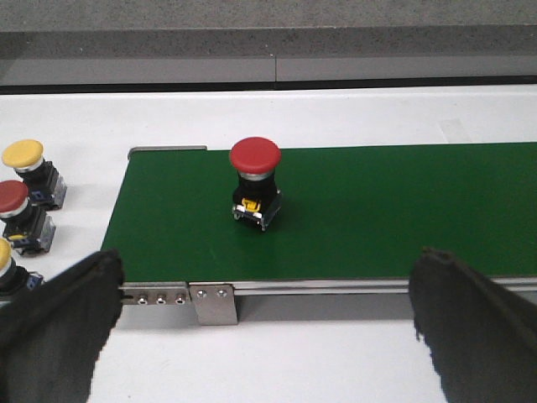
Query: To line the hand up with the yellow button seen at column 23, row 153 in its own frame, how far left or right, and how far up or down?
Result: 23.5 cm left, then 4.2 cm down
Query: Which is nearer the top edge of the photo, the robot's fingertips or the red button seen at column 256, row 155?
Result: the red button seen at column 256, row 155
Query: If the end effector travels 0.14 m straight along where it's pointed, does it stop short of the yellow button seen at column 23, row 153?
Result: yes
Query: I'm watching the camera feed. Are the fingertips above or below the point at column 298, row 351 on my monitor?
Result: above
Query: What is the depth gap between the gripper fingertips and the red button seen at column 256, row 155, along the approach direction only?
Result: 21.0 cm
